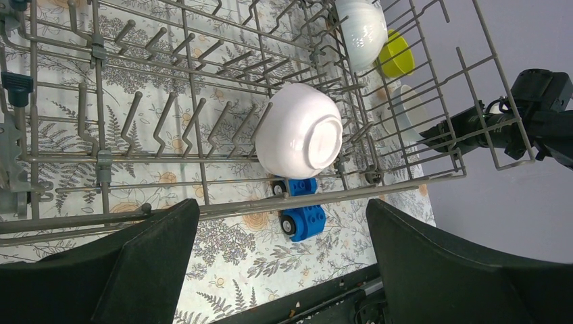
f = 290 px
What's the depth to point column 260, row 158? I need it in mm. Say it as you would aloud. -> Three hundred nineteen millimetres
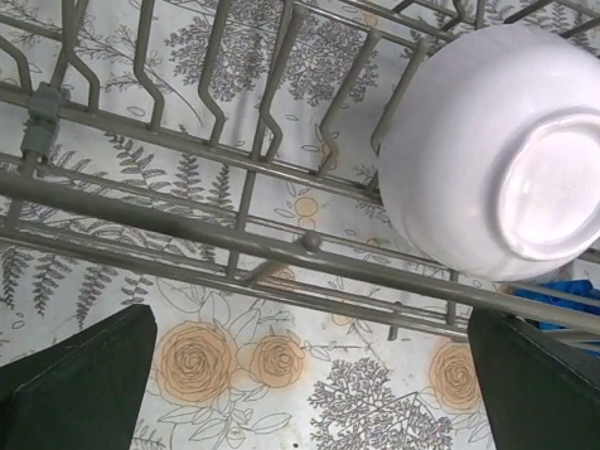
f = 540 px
What's the depth to point column 197, row 192? I need it in mm. Say it as you would aloud. -> Two hundred eighty millimetres
